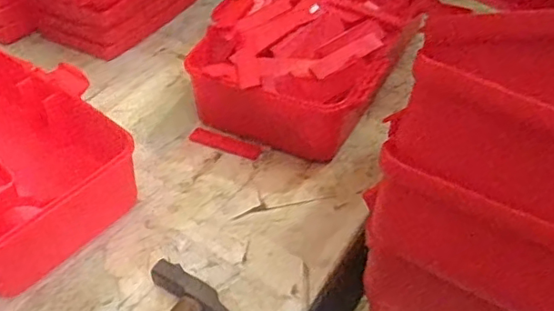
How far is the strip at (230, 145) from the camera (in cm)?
67.3
